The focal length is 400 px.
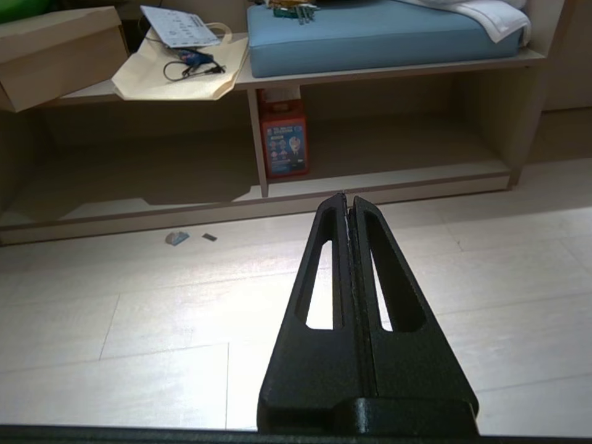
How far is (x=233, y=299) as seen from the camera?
3.251 ft

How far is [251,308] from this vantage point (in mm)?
963

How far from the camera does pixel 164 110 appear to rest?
1.474 m

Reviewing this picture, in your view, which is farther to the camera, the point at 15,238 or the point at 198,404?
the point at 15,238

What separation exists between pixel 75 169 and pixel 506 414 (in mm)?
1408

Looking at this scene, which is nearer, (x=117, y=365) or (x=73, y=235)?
(x=117, y=365)

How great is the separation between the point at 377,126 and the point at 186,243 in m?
0.814

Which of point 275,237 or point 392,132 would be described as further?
point 392,132

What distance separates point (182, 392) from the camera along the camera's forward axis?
0.806 metres

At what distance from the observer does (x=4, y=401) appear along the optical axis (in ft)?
2.685

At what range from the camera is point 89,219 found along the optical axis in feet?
3.845

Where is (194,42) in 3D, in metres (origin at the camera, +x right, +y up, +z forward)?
(-0.294, 0.523, 1.182)

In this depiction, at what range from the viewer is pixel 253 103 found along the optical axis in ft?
3.350

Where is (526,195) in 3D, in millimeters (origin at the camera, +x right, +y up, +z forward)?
(739, 86, 1252)

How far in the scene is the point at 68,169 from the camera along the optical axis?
1371mm

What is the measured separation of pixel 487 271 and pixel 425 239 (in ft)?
0.619

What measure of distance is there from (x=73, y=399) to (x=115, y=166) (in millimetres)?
796
